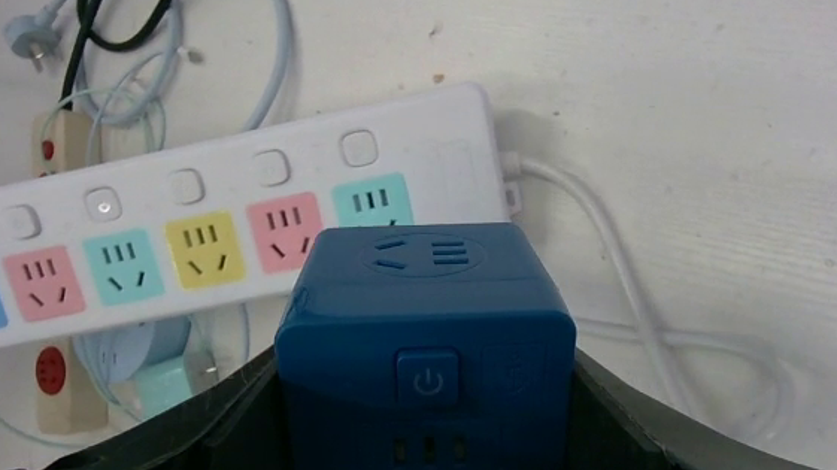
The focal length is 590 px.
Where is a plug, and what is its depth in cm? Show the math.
Location: (32, 38)
Edges: (18, 54), (48, 15)
Size in pixels = √((48 - 18)² + (54 - 15)²) = 49 px
Physical size ≈ 4.1 cm
Distance = focal length · physical size / size in pixels = 590 · 4.1 / 49 = 49.4 cm
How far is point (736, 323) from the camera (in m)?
0.248
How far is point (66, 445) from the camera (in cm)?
47.3
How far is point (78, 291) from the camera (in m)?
0.280
